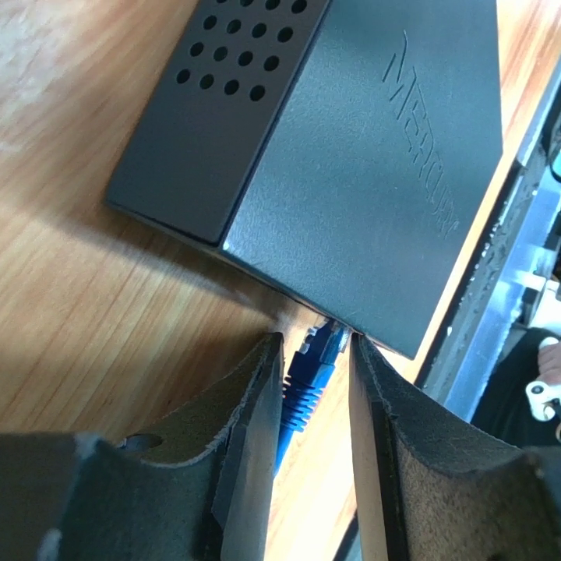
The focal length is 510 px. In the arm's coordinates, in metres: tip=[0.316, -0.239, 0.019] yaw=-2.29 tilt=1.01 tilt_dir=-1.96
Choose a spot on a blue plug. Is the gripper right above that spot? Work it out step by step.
Blue plug: at (312, 367)
Going straight down, the gripper lands at: (314, 350)
Gap right in the picture: about -0.002 m
Gap up in the picture: about -0.005 m
Picture right, in the arm's axes = (cos(yaw), sin(yaw)) = (cos(-2.29), sin(-2.29)) = (-0.659, -0.752)
Picture up, in the arm's axes = (-sin(yaw), cos(yaw)) = (0.752, -0.659)
Move = gap right * picture right + gap up * picture up = -0.002 * (-0.659, -0.752) + (-0.005) * (0.752, -0.659) = (-0.002, 0.005) m
Target = tip + move = (0.316, -0.239) + (-0.002, 0.005) = (0.314, -0.234) m
Length of the move = sqrt((-0.002)^2 + 0.005^2) = 0.005 m
Lined up (within 0.02 m)? 0.005 < 0.02, so yes
